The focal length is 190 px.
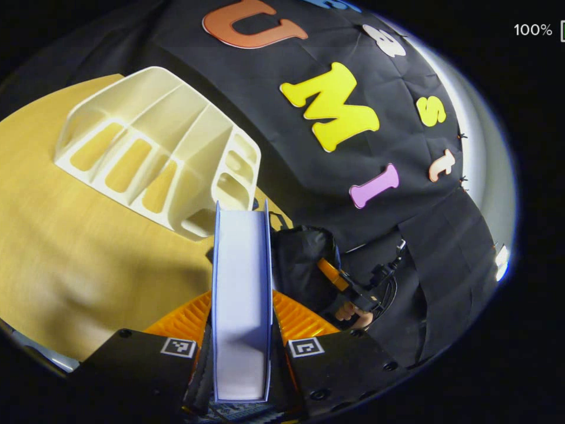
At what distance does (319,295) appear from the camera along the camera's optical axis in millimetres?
484

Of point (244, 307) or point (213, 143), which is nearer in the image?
point (244, 307)

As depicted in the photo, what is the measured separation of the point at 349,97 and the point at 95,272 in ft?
3.045

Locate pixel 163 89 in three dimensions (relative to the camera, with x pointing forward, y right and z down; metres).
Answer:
(0.240, -0.214, -0.284)

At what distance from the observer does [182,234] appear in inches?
13.09

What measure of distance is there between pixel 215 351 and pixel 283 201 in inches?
35.05

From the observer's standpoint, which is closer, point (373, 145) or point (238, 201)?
point (238, 201)

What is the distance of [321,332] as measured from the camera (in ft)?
0.272

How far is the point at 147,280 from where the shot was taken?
0.233m

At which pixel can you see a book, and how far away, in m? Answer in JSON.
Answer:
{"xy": [242, 282], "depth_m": 0.109}

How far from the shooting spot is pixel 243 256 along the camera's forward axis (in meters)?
0.119

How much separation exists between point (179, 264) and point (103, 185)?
0.225 metres

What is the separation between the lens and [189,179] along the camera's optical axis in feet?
1.198

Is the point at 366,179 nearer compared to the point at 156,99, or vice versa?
the point at 156,99

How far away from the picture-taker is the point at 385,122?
0.682 m

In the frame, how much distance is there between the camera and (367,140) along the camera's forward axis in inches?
29.20

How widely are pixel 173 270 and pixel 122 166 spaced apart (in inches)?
9.89

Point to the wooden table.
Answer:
[45,247]

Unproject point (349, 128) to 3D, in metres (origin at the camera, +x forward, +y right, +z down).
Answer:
(0.689, 0.302, -0.393)
